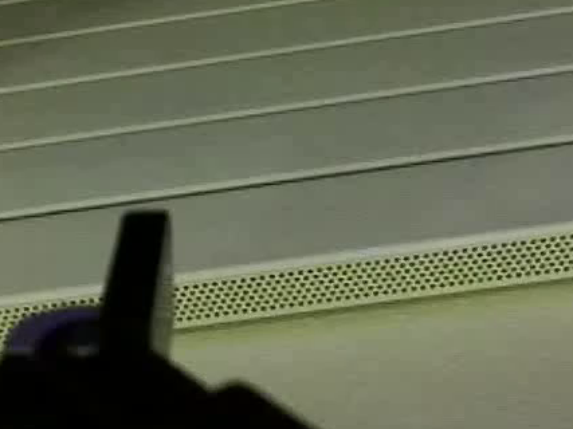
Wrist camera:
What's the camera's distance to the spot at pixel (325, 394)? No need to be exact. Spell it out.
Answer: Forty-eight centimetres.
How far back from the lens is the perforated grille at (438, 274)? No need to be exact. Spell it out.
Answer: Fifty-two centimetres.
What is the direct line distance between the spot at pixel (8, 98) and the spot at pixel (320, 130)? No need to be exact. Spell it out.
Answer: Twenty-three centimetres.
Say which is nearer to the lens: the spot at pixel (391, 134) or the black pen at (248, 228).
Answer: Can't see any black pen.
